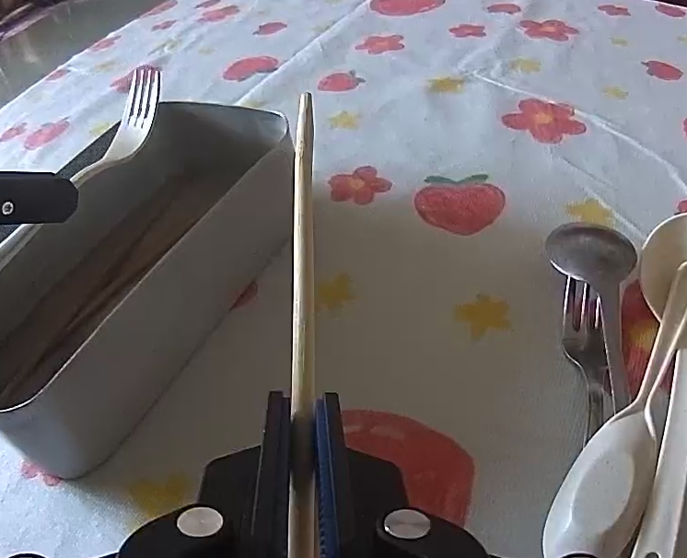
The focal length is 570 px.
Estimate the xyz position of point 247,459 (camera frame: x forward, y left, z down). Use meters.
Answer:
(0.100, 0.017, 0.033)

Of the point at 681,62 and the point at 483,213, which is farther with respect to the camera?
the point at 681,62

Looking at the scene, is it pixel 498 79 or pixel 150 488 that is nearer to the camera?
pixel 150 488

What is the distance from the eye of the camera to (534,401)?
214 millimetres

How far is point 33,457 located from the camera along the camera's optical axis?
7.82 inches

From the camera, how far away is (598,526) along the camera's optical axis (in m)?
0.16

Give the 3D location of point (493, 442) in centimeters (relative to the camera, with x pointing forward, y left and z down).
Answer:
(20.5, -5.7, 6.2)

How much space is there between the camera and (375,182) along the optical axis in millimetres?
329

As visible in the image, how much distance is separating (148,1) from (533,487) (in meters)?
0.84

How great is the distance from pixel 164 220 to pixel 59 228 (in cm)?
6.5

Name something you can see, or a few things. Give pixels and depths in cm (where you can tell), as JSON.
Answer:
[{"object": "metal spoon", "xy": [591, 250], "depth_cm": 24.2}, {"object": "strawberry-print cloth", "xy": [490, 94], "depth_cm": 38.6}, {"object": "box", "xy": [158, 352], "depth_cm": 23.0}, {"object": "metal fork", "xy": [579, 324], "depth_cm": 23.3}, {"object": "wooden chopstick", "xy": [303, 250]}]

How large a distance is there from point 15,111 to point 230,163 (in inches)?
14.46

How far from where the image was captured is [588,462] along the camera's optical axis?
0.568ft

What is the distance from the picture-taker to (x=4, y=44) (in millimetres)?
803

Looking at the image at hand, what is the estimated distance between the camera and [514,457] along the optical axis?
199 millimetres

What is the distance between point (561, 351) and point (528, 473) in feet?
0.19

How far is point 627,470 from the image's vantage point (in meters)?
0.17

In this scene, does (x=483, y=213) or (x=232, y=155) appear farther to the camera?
(x=232, y=155)
